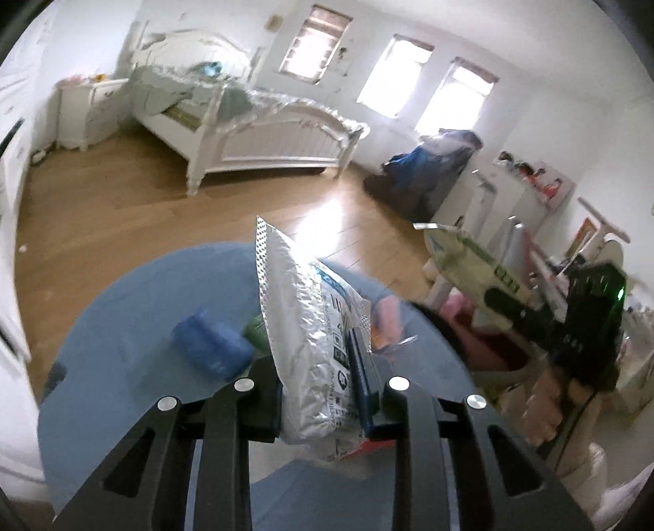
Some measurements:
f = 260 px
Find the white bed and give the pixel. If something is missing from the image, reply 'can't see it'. [261, 133]
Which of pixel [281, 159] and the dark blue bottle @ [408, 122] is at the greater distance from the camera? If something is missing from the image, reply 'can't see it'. can't see it
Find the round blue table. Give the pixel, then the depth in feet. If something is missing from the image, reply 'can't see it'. [120, 329], 0.6 ft
